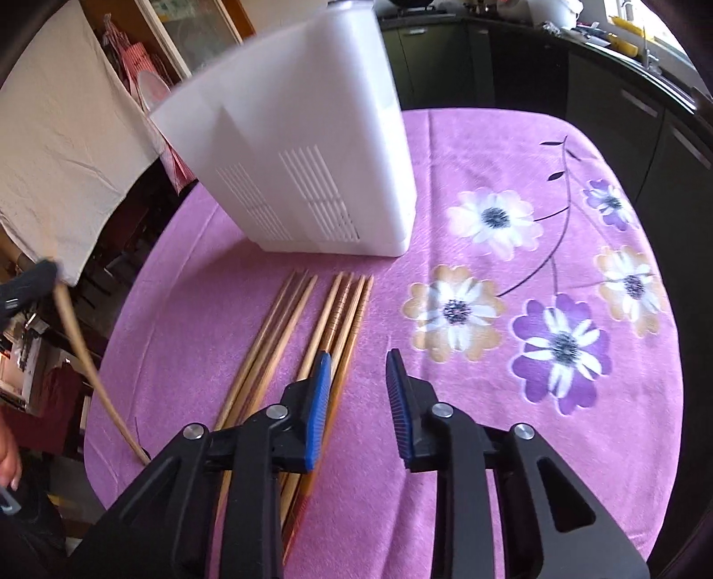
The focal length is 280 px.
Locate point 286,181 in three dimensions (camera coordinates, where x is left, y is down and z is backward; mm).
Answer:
(39, -65, -145)

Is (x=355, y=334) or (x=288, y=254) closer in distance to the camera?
(x=355, y=334)

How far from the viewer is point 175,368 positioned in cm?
20.1

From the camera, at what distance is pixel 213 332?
20.6cm

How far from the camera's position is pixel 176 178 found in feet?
3.17

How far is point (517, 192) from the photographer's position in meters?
0.19

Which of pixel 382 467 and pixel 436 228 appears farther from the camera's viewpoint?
pixel 436 228

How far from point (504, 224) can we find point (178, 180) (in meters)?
1.29

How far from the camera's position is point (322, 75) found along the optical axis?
0.270ft

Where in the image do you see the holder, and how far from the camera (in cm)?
[307,147], 11.9 cm

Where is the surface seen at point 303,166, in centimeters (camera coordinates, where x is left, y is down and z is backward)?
(2.7, -6.7, -13.2)

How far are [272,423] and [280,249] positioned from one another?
0.17 m

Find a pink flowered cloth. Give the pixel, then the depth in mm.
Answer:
(512, 276), 156 mm

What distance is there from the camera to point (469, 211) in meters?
0.19

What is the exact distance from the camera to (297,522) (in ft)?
0.38

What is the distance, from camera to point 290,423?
3.03 inches

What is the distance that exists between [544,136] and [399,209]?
0.24 meters

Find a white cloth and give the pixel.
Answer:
(58, 147)

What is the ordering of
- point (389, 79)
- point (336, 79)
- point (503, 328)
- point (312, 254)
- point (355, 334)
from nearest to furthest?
1. point (336, 79)
2. point (389, 79)
3. point (503, 328)
4. point (355, 334)
5. point (312, 254)

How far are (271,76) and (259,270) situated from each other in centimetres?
16.6
